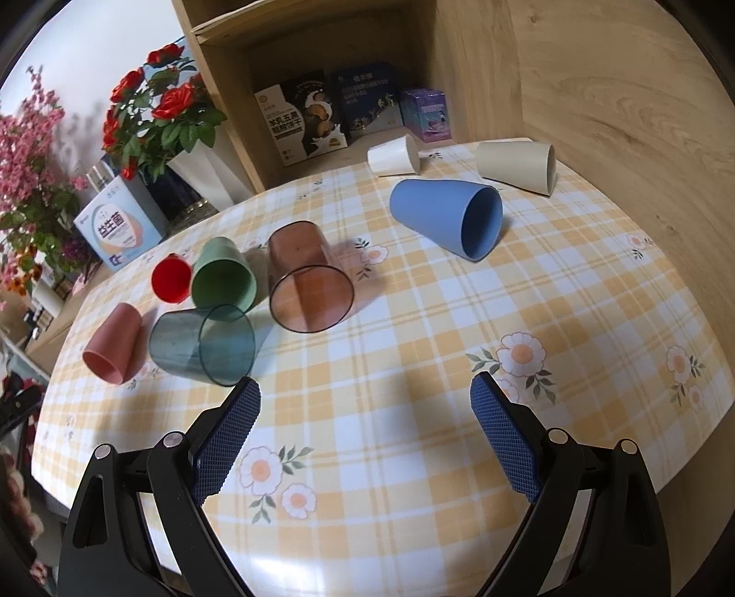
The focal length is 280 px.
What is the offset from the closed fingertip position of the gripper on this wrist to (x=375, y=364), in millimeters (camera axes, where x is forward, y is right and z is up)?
(88, 9, -9)

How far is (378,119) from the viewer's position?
65.4cm

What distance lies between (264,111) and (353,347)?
0.630 m

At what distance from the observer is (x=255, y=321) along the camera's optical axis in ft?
0.924

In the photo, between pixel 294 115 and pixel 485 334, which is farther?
pixel 294 115

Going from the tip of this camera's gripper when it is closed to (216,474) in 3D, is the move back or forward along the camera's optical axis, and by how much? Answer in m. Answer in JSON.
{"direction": "back", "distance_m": 0.060}

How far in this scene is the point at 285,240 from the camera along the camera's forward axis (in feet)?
0.807

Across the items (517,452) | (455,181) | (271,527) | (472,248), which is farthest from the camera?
(472,248)

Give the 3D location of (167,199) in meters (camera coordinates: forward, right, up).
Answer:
(0.660, -0.583, 0.316)

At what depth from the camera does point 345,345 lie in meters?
0.237

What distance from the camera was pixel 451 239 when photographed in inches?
9.37

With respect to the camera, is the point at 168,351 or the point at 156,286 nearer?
the point at 168,351

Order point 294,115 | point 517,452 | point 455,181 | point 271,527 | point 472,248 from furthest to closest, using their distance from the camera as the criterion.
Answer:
point 294,115 > point 472,248 > point 455,181 > point 271,527 > point 517,452

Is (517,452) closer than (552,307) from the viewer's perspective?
Yes

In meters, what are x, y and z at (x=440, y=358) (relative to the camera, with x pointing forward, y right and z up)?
(0.207, 0.058, -0.040)

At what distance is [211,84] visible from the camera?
320mm

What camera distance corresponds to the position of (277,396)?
21.9 centimetres

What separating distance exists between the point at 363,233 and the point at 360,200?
8.5 cm

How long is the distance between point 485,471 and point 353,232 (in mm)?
289

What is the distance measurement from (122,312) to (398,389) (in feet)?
1.268

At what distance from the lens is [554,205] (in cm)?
28.8

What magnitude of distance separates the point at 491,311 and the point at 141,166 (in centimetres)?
64.6

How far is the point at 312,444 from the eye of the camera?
0.186 m

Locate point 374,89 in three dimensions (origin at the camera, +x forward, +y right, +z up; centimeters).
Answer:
(58.9, 3.0, 56.5)

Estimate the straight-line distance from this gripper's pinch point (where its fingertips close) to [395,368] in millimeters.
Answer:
86

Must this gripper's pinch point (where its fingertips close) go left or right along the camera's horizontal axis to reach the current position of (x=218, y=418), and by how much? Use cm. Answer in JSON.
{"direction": "left", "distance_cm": 4.9}

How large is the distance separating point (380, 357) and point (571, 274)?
200 millimetres
